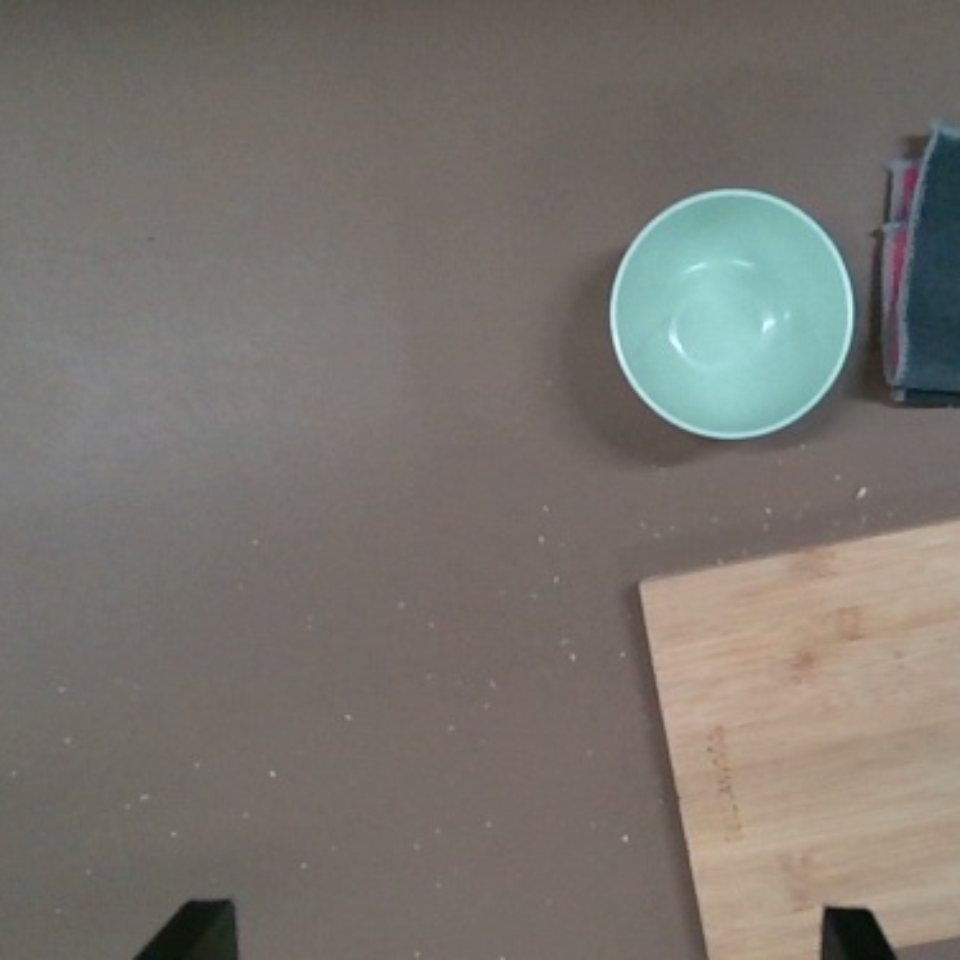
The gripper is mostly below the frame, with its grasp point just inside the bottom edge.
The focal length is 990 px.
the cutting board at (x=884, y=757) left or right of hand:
Right
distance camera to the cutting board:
55.2 centimetres
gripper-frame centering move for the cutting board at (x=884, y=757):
Right 17.2 centimetres, down 8.9 centimetres
